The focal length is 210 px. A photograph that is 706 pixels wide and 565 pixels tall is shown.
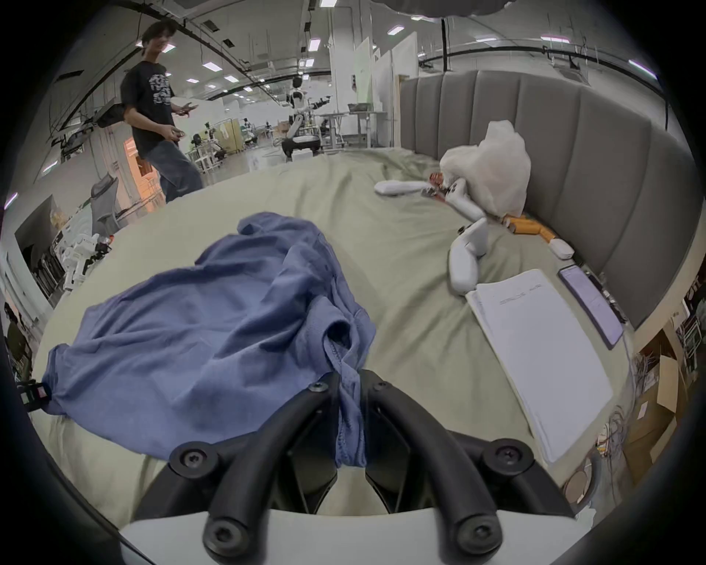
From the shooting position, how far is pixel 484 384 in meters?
0.149

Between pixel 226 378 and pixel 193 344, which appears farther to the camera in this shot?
pixel 193 344

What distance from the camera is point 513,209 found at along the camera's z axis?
320 mm

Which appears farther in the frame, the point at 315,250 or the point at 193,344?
the point at 315,250

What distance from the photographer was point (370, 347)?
0.184 metres

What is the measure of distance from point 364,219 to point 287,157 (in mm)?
3764

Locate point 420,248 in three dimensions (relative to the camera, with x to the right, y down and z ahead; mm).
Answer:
(96, -49, 287)

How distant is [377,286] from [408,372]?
0.105 m

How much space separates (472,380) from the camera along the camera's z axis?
0.154 metres

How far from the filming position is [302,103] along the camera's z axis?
8.619ft

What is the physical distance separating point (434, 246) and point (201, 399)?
0.328m

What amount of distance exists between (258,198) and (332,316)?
464mm

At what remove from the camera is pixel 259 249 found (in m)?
0.268

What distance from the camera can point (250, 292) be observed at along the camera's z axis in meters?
0.223

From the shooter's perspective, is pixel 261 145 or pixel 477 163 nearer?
pixel 477 163

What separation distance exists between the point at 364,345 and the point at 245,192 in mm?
603

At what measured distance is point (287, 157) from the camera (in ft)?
10.653

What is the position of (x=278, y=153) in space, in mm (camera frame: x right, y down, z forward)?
(-1652, -2825, 3833)

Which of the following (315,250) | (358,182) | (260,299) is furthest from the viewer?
(358,182)

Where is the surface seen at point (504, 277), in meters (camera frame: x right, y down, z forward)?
(0.204, -0.007, 0.235)

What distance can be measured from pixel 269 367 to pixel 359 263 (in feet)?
0.552

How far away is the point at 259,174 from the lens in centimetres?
69.6

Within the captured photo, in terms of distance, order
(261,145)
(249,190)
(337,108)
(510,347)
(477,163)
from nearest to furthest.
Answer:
(510,347) → (477,163) → (249,190) → (337,108) → (261,145)
